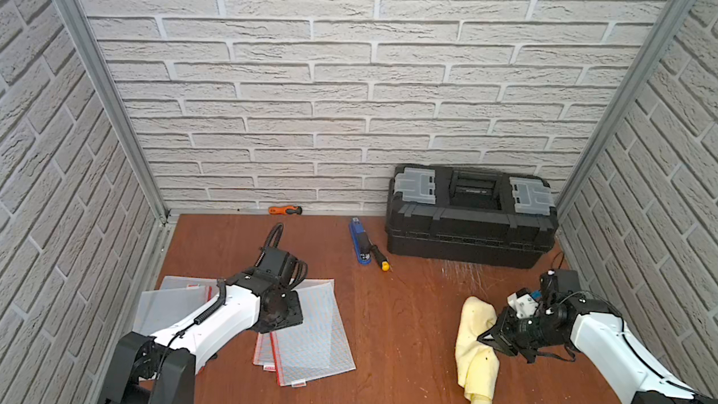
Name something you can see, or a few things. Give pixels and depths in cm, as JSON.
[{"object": "black yellow screwdriver", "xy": [384, 264], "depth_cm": 108.5}, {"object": "blue tool", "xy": [363, 248], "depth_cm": 109.1}, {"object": "black plastic toolbox", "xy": [492, 221], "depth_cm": 98.7}]
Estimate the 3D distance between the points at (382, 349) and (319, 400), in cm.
18.6
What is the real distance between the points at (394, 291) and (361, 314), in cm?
11.0
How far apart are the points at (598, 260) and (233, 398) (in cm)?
96.8
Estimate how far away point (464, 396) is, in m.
0.83
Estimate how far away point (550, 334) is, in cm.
71.4
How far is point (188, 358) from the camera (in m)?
0.47
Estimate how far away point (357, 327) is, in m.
1.00
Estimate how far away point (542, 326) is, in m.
0.73
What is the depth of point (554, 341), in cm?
71.7
